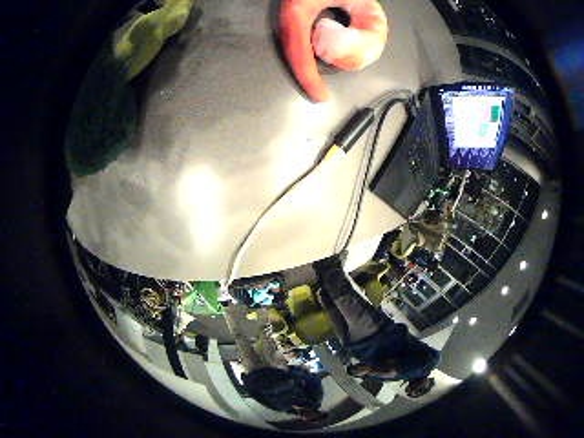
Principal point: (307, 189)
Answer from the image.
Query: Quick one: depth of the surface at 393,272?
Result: 247.4 cm
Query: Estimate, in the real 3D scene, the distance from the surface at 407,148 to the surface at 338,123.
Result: 16.2 cm
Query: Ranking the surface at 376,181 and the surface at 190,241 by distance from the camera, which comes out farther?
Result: The surface at 376,181
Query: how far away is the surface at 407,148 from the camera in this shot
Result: 21.8 cm
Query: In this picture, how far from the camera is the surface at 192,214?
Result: 11.6 cm
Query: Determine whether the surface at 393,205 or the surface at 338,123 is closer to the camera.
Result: The surface at 338,123
